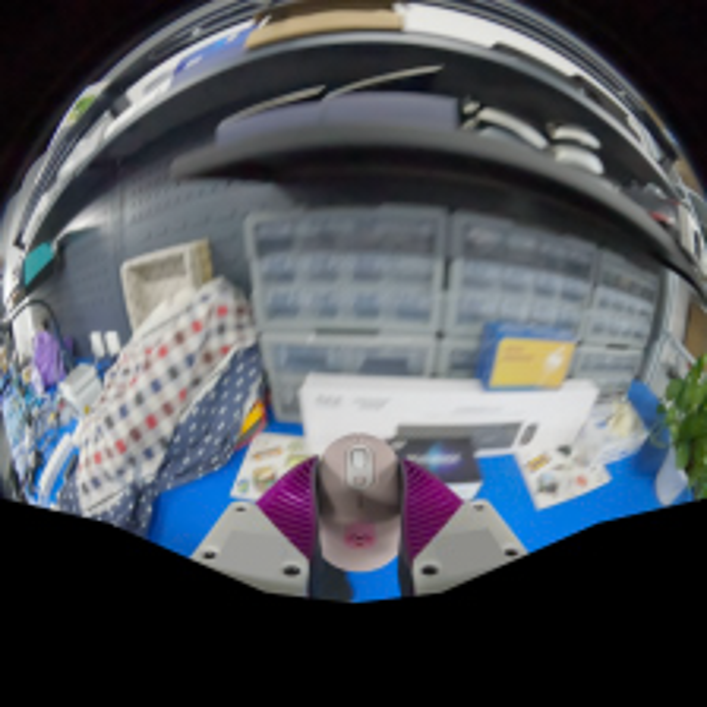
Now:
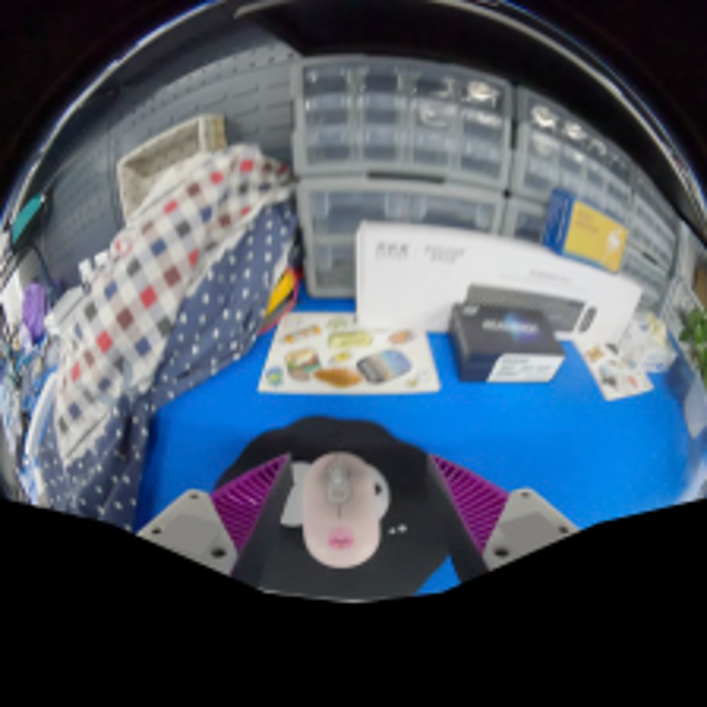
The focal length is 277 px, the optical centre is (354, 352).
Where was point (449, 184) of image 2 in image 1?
[384, 335]
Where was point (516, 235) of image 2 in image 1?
[449, 371]
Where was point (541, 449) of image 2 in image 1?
hidden
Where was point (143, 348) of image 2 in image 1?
[149, 455]
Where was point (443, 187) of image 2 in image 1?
[378, 338]
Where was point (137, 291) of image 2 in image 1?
[143, 417]
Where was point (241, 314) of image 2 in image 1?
[219, 439]
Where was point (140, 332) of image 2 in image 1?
[146, 444]
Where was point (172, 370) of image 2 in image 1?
[169, 471]
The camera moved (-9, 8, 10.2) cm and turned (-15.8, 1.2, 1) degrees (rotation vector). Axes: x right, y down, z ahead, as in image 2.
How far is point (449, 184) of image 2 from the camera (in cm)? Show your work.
Match in image 1: (384, 335)
Lens distortion: too large to triangulate
Depth by eye ≈ 29.8 cm
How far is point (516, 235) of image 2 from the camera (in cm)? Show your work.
Match in image 1: (449, 371)
Lens distortion: too large to triangulate
Depth by eye ≈ 32.6 cm
